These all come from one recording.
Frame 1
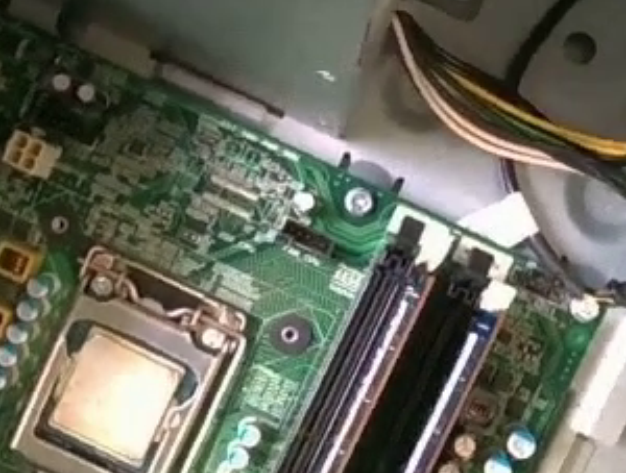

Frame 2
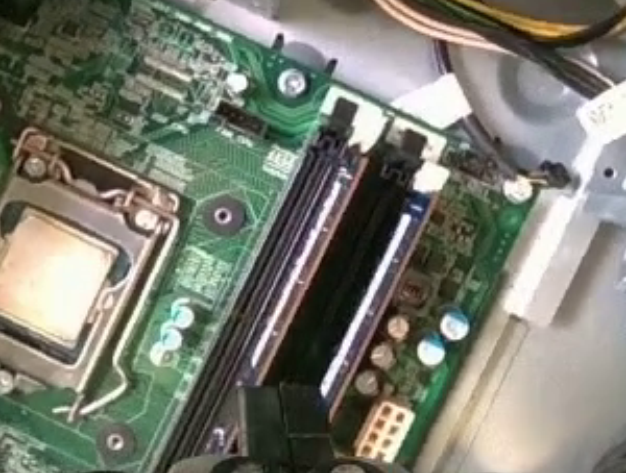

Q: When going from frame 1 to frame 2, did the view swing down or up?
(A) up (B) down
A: B
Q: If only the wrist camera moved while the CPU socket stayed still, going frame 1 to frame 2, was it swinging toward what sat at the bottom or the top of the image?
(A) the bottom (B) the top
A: A
